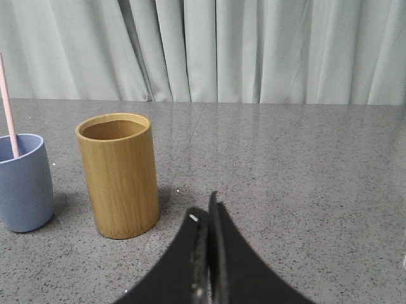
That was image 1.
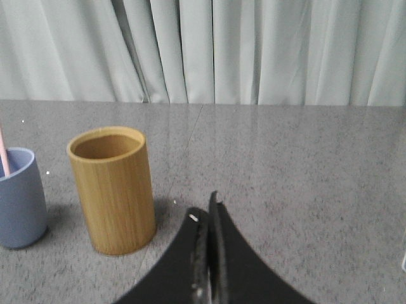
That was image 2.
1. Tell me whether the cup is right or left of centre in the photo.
left
